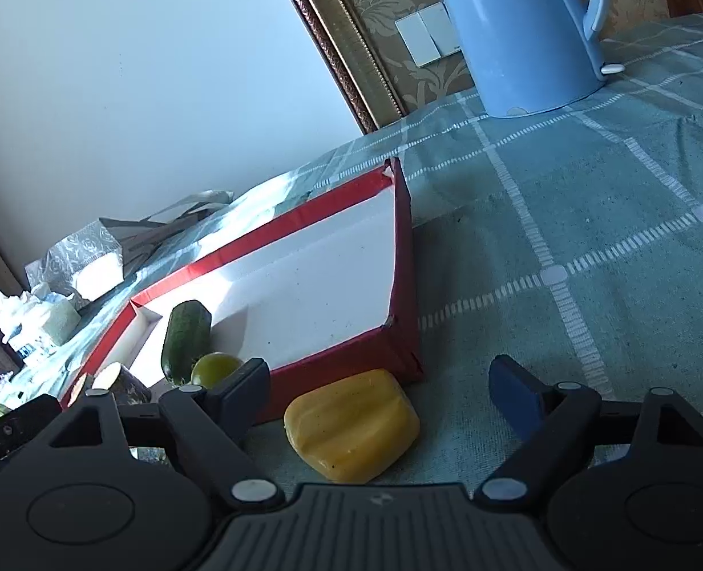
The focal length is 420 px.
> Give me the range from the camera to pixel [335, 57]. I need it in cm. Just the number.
62.9
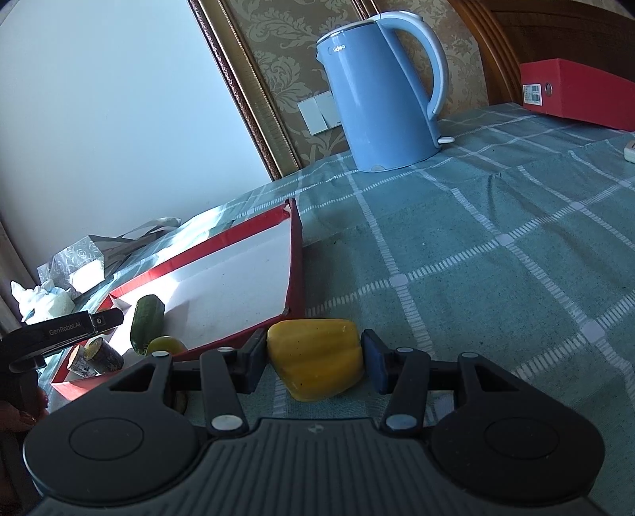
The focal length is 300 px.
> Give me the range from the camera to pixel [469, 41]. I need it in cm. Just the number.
57.0
